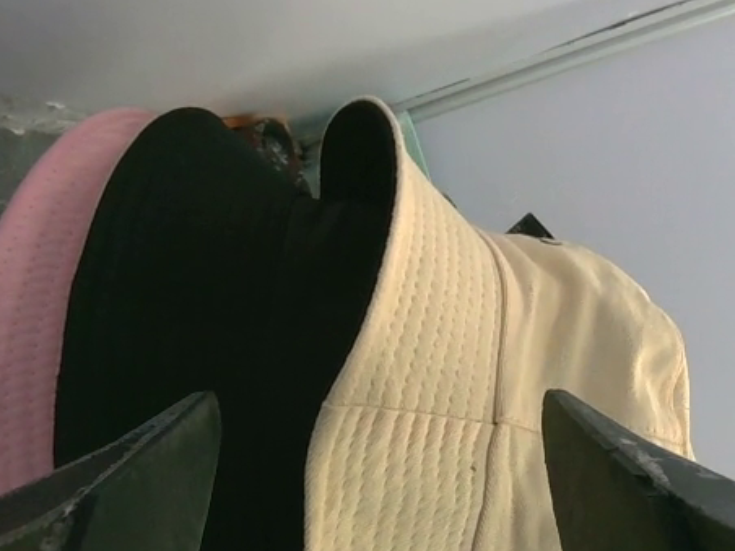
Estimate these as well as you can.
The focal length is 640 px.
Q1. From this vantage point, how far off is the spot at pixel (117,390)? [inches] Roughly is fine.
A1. Around 8 in.

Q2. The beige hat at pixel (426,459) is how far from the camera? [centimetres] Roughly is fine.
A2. Estimated at 17 cm.

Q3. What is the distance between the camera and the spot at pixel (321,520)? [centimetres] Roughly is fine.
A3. The depth is 16 cm.

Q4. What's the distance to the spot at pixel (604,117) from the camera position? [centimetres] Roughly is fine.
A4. Roughly 86 cm from the viewpoint.

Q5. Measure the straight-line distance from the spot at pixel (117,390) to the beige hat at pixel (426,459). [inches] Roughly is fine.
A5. roughly 4 in

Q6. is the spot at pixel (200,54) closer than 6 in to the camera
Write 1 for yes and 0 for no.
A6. 0

